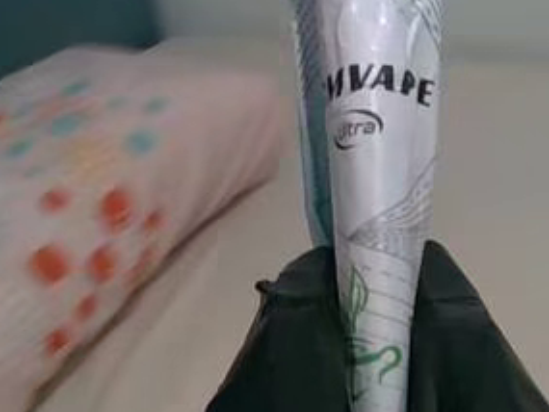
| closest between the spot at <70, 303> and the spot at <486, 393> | the spot at <486, 393> |
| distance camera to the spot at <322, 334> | 7.8 cm |
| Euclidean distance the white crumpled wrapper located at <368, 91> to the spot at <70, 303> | 53.0 cm |
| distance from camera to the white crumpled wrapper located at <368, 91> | 8.7 cm |
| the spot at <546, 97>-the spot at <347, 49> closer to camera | the spot at <347, 49> |
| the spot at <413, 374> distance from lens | 7.9 cm |
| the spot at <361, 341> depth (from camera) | 7.9 cm |
